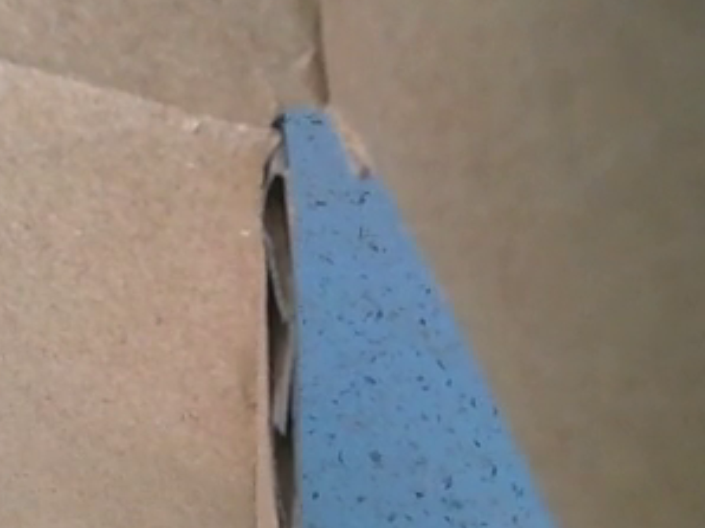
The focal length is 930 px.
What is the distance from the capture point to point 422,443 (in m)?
0.27

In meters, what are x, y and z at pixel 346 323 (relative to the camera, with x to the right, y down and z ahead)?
(-0.002, 0.018, 0.286)

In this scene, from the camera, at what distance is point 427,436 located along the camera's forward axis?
266mm

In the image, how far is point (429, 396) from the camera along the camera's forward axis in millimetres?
273

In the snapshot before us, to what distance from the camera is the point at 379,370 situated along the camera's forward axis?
277mm

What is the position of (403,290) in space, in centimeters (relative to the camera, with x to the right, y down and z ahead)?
(1.5, 0.8, 29.3)

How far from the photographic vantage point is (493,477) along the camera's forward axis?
261 mm

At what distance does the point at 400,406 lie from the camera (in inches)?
10.67

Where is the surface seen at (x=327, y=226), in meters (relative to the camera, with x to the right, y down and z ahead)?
(-0.009, -0.012, 0.304)

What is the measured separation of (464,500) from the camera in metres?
0.26

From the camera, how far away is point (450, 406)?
0.27 m

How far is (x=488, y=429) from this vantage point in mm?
268
